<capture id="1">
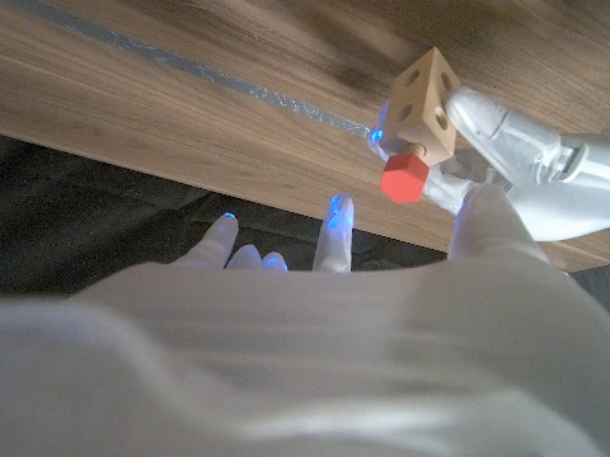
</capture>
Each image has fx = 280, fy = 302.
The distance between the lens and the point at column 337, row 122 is 383 mm.
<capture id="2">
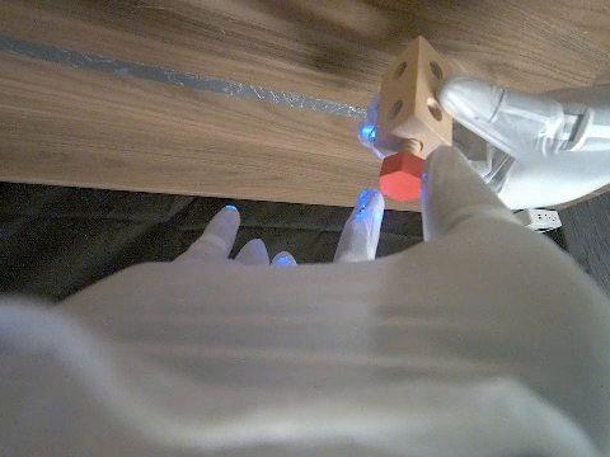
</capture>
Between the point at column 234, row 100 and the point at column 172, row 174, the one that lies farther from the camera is the point at column 172, row 174.
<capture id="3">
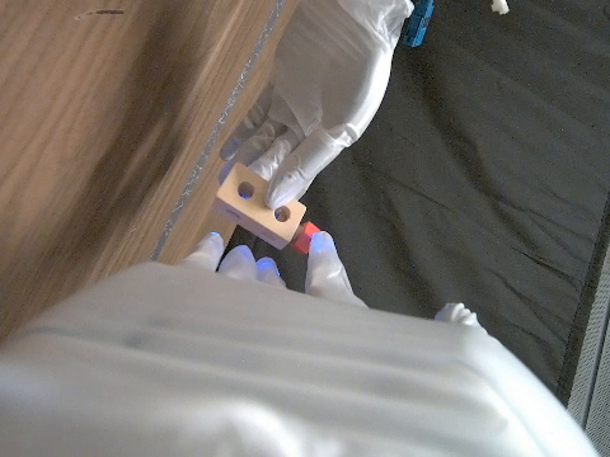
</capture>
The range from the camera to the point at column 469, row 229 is 661 mm.
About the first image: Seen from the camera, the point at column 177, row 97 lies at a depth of 366 mm.
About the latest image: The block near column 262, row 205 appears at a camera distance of 209 mm.
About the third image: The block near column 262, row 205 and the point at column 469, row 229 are 618 mm apart.
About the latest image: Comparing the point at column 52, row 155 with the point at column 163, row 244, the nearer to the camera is the point at column 52, row 155.
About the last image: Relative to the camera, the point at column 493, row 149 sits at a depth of 699 mm.
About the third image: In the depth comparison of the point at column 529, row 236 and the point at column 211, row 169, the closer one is the point at column 211, row 169.
